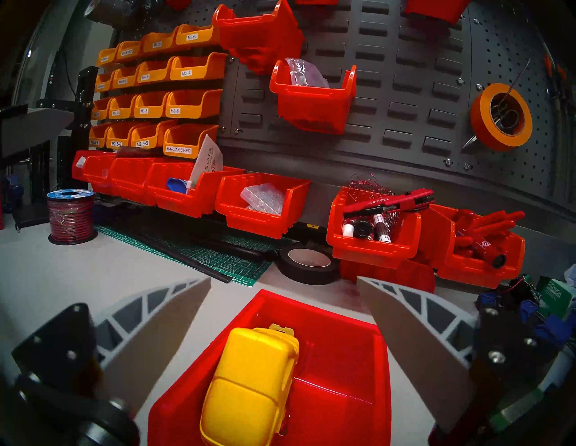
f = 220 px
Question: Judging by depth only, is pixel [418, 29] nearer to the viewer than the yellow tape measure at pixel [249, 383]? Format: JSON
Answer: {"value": false}

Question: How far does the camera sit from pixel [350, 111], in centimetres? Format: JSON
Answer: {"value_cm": 39.0}

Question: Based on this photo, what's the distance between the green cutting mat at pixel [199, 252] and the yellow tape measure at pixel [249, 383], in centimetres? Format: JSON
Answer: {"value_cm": 33.8}

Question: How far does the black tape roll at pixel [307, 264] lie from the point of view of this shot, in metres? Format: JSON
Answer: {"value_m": 0.371}

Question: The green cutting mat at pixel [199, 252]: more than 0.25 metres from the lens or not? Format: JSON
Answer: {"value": true}

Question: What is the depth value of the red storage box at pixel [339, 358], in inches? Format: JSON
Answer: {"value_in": 6.6}

